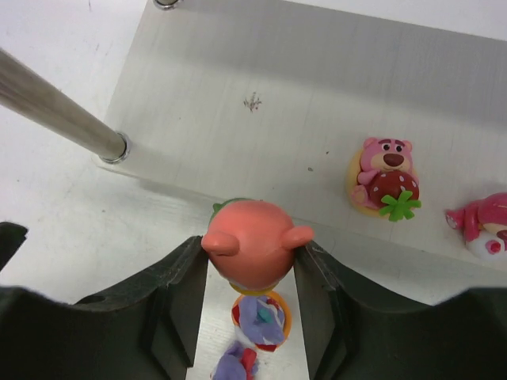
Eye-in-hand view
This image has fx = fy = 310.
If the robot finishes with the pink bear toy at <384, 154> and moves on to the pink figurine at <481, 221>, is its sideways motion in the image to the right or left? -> right
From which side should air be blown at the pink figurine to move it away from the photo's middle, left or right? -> left
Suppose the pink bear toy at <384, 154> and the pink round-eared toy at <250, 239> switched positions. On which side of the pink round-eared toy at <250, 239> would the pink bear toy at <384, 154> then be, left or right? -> left
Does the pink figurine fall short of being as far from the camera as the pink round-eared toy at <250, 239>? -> no
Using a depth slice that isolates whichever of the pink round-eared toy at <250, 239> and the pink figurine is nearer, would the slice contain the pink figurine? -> no
